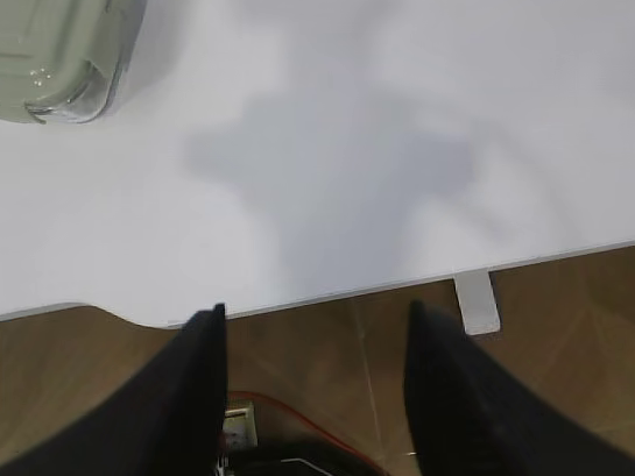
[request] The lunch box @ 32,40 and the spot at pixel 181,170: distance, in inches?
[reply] 4.1
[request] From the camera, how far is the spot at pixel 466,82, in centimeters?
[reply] 33.5
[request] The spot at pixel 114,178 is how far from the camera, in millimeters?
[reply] 352
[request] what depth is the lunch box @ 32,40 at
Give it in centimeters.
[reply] 31.0
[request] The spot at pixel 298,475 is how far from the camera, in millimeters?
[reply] 1034
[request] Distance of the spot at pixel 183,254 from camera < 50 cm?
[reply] Yes.
